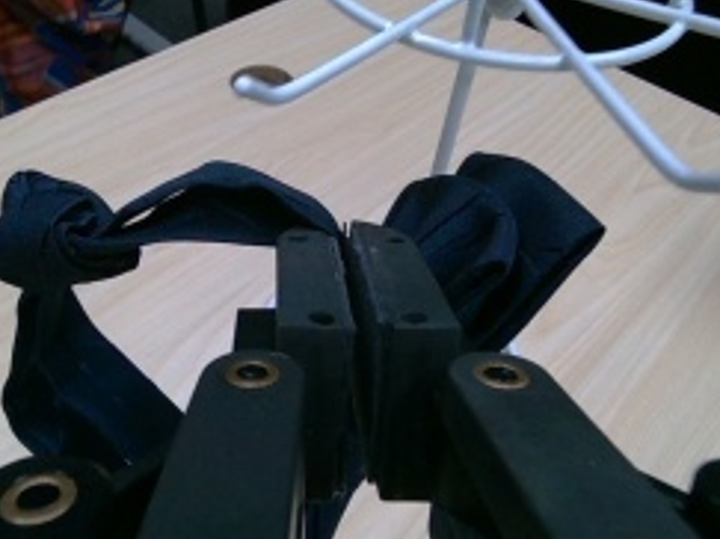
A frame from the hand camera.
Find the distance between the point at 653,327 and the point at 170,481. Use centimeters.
About 37.4 cm

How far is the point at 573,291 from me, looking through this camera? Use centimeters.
About 39.3 cm

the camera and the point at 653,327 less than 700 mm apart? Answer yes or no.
Yes

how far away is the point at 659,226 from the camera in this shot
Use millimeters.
About 445 mm

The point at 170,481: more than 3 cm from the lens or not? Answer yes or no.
Yes

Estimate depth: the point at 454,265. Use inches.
About 5.2 in

